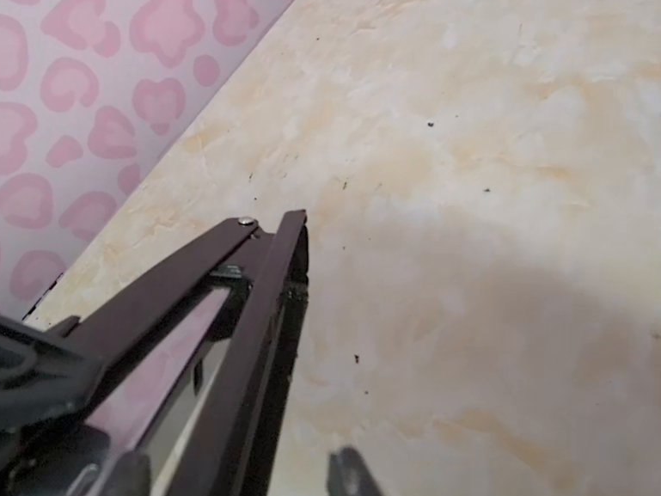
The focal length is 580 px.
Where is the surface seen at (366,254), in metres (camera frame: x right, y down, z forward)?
(0.019, 0.002, 0.359)

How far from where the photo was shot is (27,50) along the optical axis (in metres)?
0.515

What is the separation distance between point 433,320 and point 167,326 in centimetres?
18.8

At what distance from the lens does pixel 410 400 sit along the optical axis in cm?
29.9

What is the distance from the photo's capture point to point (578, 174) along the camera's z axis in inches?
12.47

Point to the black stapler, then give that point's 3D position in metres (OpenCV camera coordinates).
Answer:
[255,333], at (-0.019, 0.019, 0.146)

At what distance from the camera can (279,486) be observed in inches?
12.12

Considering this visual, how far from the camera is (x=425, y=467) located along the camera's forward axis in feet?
0.920

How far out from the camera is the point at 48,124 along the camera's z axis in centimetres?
55.3

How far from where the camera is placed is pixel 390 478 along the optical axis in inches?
11.23

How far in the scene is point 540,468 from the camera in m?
0.259

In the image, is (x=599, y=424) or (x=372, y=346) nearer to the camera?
(x=599, y=424)

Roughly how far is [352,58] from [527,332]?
26.6 cm

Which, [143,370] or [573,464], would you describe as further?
[573,464]

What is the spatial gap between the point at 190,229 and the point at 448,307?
228mm

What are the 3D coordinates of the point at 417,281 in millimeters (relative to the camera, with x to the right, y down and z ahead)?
(44, 15, 330)

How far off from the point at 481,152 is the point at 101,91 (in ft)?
1.351
